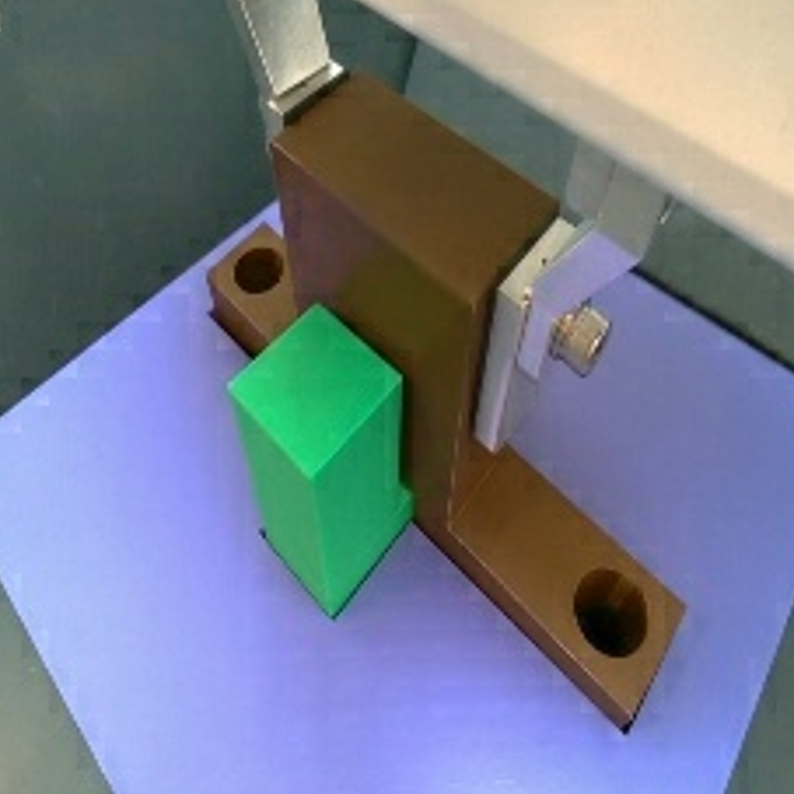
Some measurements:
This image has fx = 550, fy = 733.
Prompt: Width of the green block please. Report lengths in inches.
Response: 2.4 inches.

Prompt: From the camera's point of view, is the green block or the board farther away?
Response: The board.

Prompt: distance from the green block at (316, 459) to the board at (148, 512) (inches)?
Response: 3.3 inches.

